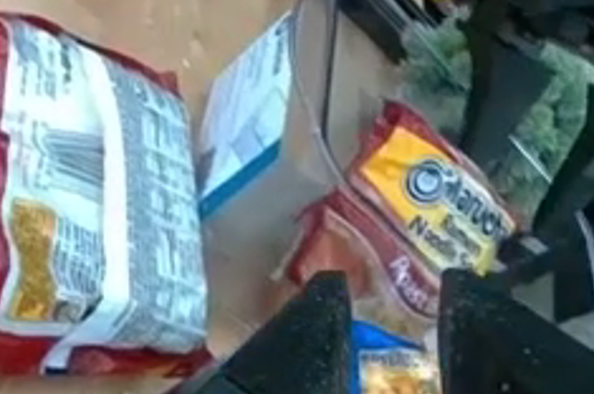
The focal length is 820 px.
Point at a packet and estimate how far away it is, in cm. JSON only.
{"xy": [72, 291], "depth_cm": 25.2}
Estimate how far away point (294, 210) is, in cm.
33.1
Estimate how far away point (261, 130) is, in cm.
33.0
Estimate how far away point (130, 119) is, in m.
0.302
